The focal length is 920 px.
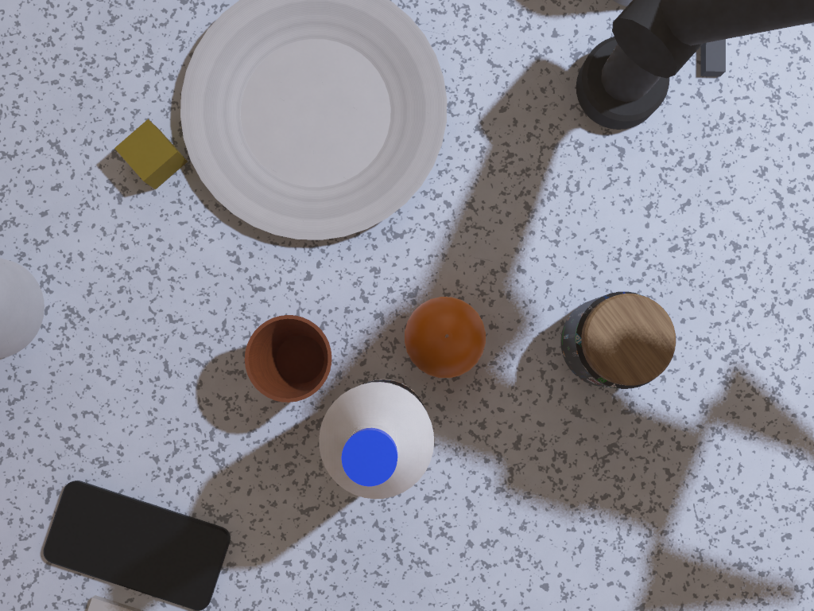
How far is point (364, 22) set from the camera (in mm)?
804

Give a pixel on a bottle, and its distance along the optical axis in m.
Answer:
(374,441), 0.494 m

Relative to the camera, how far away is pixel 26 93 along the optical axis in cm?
81.2

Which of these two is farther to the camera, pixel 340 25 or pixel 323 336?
pixel 340 25

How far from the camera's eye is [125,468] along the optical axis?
791mm

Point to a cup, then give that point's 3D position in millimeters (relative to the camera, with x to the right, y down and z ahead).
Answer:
[288, 358], at (-102, 45, 793)

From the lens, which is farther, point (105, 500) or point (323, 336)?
point (105, 500)

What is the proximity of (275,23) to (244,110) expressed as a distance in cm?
8.0

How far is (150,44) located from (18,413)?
34.2 centimetres

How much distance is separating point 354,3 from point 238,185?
0.616 ft

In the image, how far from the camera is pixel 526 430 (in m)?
0.793

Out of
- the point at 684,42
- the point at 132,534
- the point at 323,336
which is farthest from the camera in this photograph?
the point at 132,534

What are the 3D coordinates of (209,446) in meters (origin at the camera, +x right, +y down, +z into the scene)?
(-0.170, 0.121, 0.792)

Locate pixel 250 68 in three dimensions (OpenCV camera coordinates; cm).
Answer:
(-13.7, -20.8, 80.9)

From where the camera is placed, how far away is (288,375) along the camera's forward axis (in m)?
0.792

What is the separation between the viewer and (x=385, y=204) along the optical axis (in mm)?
789

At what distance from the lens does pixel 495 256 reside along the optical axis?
80.3 cm

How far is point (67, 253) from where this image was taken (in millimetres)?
803

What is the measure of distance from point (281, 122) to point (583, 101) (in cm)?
26.2
